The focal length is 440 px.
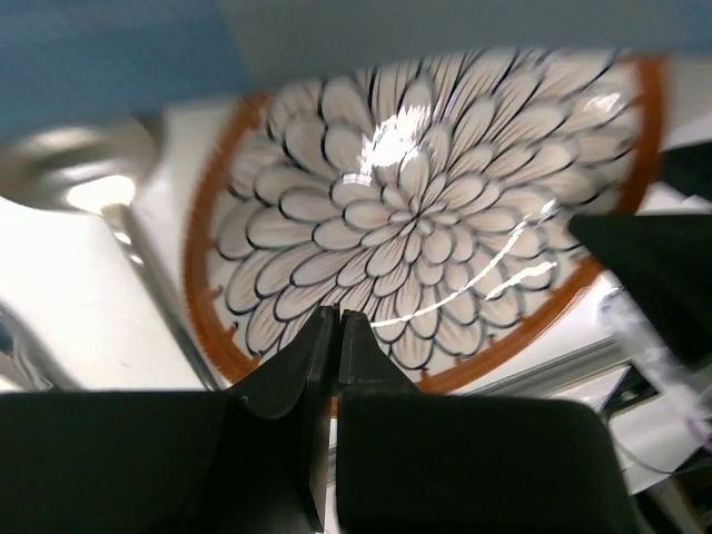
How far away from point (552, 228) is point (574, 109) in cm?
6.4

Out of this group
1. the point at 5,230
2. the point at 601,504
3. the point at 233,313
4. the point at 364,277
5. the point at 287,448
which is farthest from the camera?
the point at 364,277

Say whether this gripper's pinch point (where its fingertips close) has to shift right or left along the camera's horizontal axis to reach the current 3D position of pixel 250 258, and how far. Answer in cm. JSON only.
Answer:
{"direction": "left", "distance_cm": 3.7}

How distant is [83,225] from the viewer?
154 mm

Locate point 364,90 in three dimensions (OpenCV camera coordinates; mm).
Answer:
(3, -63, 151)

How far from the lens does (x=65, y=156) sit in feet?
0.437

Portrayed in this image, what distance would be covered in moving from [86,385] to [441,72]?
0.204 m

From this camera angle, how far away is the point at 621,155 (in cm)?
19.0

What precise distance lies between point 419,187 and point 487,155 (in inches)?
1.33

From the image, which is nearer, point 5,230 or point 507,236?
point 5,230

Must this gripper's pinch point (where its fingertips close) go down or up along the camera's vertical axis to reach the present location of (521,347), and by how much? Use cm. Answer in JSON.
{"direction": "down", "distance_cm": 2.6}

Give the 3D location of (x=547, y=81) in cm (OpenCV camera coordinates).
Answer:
(7.6, -7.5, 17.1)

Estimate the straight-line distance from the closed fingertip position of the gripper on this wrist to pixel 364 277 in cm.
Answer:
6.3

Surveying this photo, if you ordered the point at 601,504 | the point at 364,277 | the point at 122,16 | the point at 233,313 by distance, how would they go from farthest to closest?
the point at 364,277
the point at 233,313
the point at 122,16
the point at 601,504

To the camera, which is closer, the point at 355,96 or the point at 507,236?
the point at 355,96

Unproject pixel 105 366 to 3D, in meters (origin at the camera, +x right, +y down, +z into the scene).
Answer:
(-0.114, 0.043, 0.197)

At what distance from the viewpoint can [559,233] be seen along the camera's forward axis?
225mm

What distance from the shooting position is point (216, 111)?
0.479 feet

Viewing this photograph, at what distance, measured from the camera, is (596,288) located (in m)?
0.316

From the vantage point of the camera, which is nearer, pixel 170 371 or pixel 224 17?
pixel 224 17

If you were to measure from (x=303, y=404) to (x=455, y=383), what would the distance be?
0.615 ft

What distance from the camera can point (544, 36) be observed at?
0.172 metres

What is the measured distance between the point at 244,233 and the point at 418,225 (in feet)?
0.260

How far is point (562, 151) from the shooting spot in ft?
0.649

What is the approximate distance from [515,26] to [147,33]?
0.426ft

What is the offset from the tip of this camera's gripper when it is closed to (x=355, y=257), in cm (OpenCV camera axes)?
(0.6, -2.3, 5.1)

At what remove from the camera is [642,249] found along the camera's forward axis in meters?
0.175
